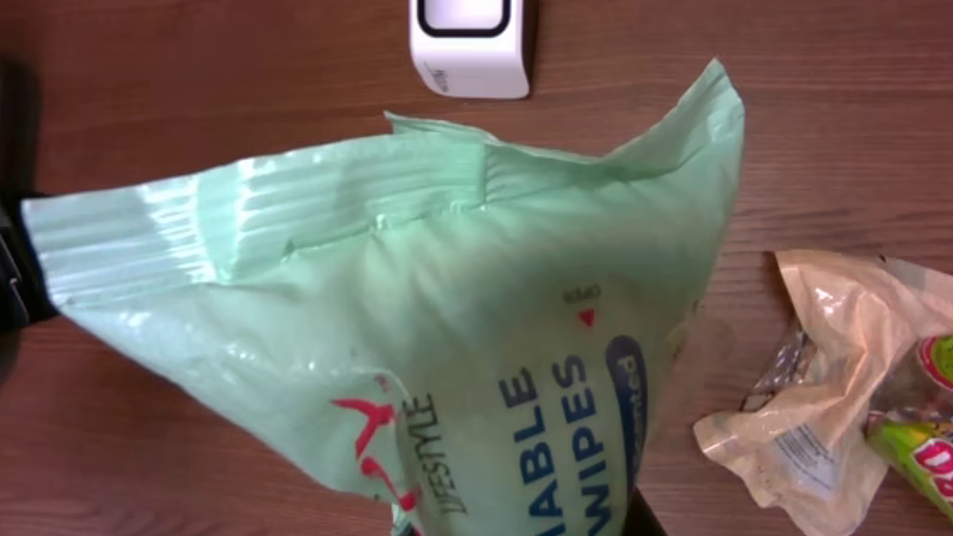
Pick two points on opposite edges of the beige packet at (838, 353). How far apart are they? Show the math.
True size ≈ 19.3 cm
Opposite edges: (753, 495), (895, 260)
Apparent size = √((895 - 753)² + (495 - 260)²) = 275 px
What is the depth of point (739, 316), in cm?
41.6
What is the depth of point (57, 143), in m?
0.573
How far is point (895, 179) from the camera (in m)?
0.403
